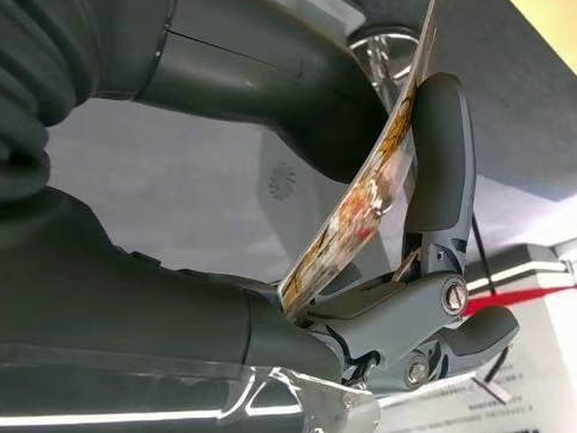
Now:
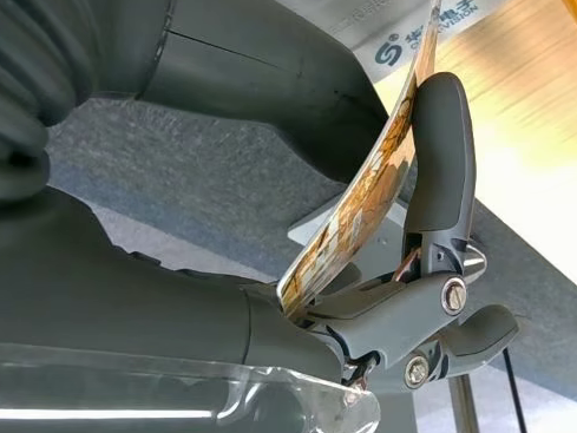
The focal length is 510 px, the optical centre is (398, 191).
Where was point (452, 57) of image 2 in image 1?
out of view
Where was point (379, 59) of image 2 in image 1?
out of view
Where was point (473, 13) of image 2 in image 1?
out of view
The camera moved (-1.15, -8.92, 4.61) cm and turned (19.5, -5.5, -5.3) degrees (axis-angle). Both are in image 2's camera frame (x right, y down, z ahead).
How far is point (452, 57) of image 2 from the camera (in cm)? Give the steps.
Same point in image 1: out of view, so can't triangulate
Depth ≈ 21.3 cm
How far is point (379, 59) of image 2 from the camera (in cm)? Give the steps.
Same point in image 1: out of view, so can't triangulate
Depth ≈ 17.4 cm
